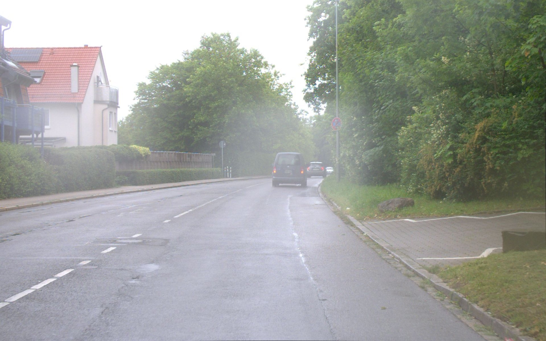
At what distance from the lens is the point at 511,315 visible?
8662mm

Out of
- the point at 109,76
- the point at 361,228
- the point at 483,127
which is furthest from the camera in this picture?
the point at 109,76

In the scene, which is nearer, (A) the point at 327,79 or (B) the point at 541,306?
(B) the point at 541,306

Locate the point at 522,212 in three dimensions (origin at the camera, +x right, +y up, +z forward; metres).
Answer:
(5.35, -0.95, 20.75)

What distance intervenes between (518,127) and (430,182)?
491 centimetres

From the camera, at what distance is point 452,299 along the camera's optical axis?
10.7 meters

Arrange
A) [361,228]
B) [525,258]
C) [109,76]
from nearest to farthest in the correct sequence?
1. [525,258]
2. [361,228]
3. [109,76]

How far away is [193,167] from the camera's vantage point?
73.0 m

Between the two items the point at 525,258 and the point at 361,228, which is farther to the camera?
the point at 361,228

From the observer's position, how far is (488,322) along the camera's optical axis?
895cm

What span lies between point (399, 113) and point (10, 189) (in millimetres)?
14325

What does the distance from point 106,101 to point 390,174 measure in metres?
38.8

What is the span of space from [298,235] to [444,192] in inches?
293

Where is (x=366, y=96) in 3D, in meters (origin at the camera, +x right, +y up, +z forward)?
(3.66, 2.70, 37.32)

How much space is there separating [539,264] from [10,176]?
2667 cm

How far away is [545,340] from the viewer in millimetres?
7586

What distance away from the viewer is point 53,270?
41.9 feet

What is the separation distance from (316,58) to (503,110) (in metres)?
53.5

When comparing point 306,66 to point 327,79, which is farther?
point 306,66

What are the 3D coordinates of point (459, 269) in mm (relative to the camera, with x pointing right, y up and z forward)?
(2490, -1347, 12919)

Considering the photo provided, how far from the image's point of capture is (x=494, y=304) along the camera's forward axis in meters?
9.23

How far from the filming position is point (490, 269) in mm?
11649

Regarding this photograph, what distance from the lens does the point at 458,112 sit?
25486 mm
